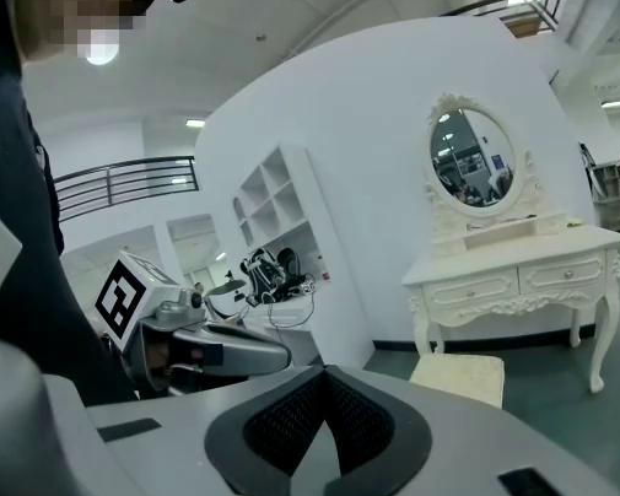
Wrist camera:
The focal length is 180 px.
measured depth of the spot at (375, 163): 111.8 cm
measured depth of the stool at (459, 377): 44.1 cm
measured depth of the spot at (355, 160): 120.5 cm
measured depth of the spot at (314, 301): 117.1 cm
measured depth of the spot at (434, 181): 88.3 cm
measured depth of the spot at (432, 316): 69.0 cm
